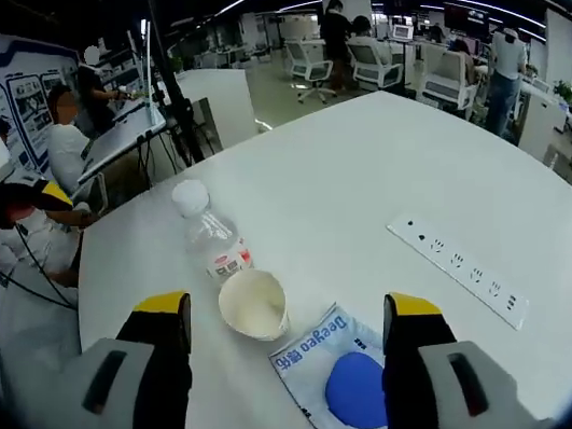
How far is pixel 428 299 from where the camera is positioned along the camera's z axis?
24.5cm

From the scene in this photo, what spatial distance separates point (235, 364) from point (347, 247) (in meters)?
0.226

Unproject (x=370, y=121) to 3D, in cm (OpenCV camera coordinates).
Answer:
(25.5, -27.6, 61.2)

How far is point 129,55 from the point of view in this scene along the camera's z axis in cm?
296.4

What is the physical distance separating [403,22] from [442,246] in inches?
139.30

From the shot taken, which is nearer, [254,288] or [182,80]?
[254,288]

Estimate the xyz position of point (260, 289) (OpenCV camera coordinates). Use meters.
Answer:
(-0.027, 0.079, 0.230)

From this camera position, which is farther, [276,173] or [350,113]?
[350,113]

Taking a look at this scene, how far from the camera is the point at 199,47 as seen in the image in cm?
393.1

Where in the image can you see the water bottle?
[208, 232]

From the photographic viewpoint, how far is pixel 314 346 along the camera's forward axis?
22.3cm

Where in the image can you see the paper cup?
[253, 303]

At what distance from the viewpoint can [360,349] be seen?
0.215m

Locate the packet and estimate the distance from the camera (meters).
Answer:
(346, 379), 0.191 meters

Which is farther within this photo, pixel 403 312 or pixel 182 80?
pixel 182 80

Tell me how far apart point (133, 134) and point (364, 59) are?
267.4 cm

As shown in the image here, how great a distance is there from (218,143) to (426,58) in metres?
2.348

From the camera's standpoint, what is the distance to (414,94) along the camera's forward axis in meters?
2.549

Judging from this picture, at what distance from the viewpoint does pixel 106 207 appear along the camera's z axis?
116.6cm

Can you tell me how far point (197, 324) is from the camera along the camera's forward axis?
0.888ft

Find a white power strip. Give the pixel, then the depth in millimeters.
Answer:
(459,270), 258 millimeters
